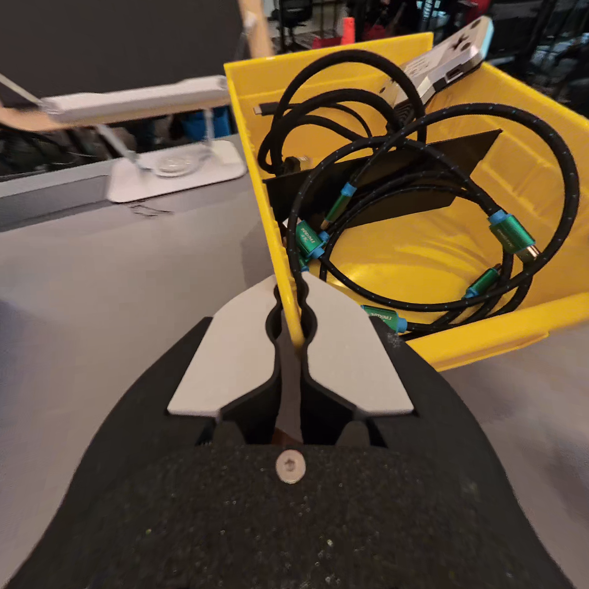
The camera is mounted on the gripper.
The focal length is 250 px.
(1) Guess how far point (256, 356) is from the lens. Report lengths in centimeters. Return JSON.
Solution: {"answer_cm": 8}
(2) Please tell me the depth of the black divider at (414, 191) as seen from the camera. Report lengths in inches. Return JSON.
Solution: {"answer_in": 8}
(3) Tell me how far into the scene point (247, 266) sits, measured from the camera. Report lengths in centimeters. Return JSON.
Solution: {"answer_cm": 30}
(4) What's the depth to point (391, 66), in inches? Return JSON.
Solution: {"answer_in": 6}
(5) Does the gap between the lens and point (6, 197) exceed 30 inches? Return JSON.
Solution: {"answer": false}
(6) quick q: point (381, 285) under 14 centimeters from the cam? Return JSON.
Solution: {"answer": false}
